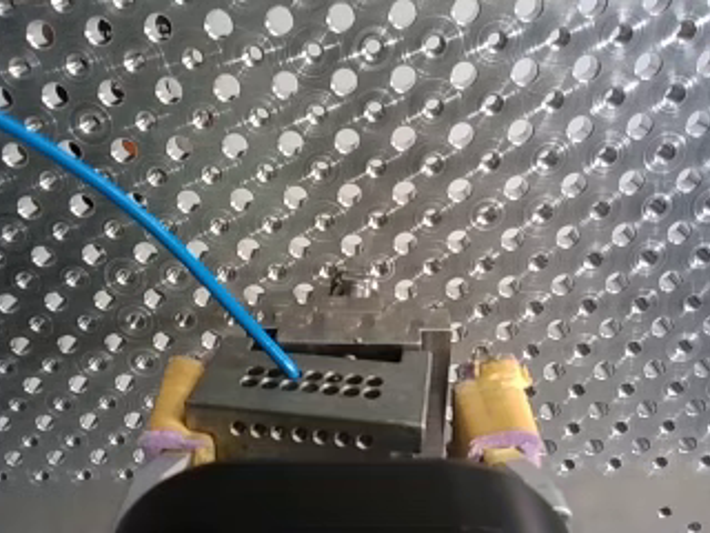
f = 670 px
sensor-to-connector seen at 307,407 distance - 14 cm
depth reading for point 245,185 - 25 cm
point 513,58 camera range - 23 cm
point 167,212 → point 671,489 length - 25 cm
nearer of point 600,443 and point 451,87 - point 451,87
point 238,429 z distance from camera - 15 cm
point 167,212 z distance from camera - 25 cm
